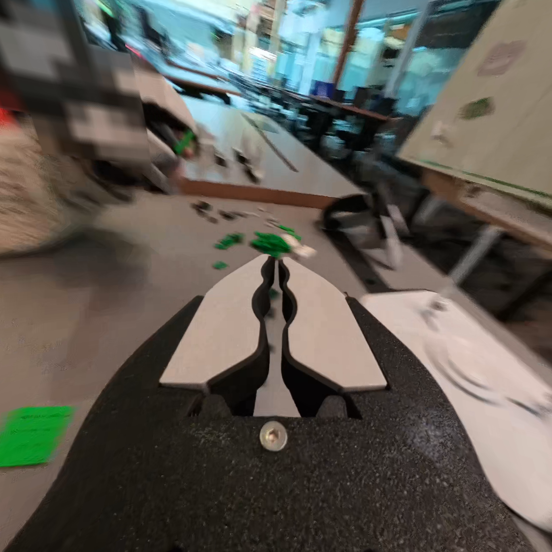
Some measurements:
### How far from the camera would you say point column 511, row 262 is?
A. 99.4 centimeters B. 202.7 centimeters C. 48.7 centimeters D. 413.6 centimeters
B. 202.7 centimeters

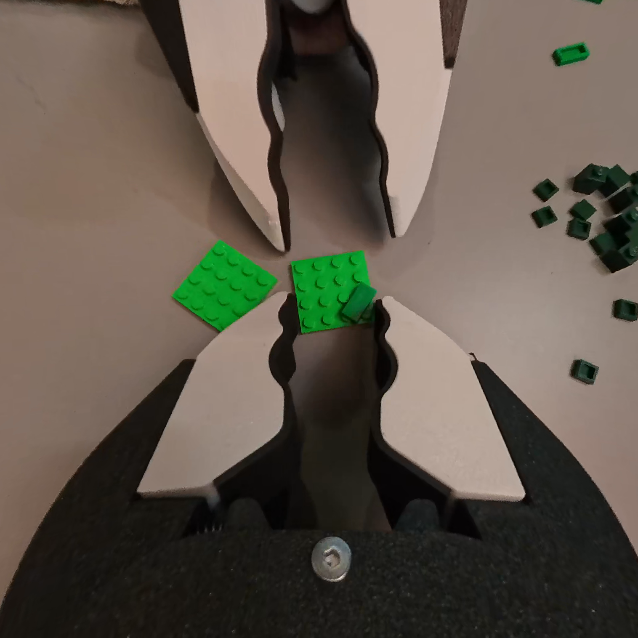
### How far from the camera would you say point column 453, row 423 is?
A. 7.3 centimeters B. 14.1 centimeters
A. 7.3 centimeters

